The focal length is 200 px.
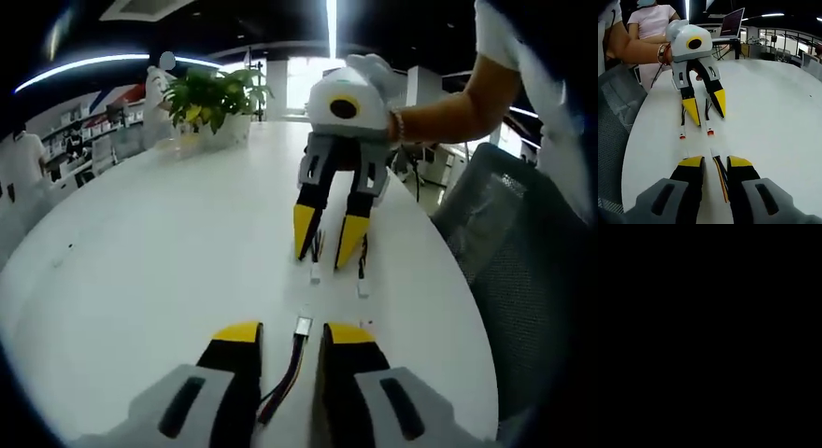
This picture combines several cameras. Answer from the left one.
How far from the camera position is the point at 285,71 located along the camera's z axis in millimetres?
3705

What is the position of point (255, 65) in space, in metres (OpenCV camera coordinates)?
(-0.438, -1.766, 1.519)

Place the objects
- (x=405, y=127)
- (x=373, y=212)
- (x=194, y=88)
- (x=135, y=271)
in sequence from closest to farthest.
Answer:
(x=135, y=271)
(x=405, y=127)
(x=373, y=212)
(x=194, y=88)

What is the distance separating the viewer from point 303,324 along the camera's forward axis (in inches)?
5.22

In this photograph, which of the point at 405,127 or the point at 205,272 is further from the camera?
the point at 405,127

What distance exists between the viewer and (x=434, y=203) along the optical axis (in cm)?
213.6

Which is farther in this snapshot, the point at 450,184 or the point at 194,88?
the point at 450,184

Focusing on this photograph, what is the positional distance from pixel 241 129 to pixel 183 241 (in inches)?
20.19

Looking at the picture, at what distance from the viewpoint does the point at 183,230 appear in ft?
0.734

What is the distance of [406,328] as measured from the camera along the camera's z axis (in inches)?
5.03

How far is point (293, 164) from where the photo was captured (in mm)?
447

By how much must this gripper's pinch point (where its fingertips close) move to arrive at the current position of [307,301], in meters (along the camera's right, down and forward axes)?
(0.011, 0.007, 0.028)

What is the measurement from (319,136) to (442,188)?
143.60 inches

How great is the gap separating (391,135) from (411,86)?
513.7 cm

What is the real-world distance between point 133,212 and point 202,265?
222 millimetres

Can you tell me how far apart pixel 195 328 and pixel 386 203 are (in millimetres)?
313

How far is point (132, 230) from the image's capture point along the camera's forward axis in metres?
0.220

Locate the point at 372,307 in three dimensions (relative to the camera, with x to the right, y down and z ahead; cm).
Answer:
(6.3, 6.3, 14.8)

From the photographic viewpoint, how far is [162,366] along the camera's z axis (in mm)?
91

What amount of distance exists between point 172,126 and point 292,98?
451.4 centimetres

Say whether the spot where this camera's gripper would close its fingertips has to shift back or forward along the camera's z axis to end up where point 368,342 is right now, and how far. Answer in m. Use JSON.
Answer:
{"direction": "back", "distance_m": 0.049}

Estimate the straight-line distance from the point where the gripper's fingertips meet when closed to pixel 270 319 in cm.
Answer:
2.7

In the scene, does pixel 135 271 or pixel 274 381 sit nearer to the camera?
pixel 274 381

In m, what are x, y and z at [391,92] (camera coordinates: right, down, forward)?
(0.085, -0.124, 0.131)

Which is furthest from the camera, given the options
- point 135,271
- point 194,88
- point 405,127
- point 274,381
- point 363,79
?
point 194,88

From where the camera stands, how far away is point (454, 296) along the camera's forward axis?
0.485 ft

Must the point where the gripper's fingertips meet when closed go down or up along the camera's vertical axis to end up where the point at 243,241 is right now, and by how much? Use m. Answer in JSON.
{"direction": "up", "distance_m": 0.039}
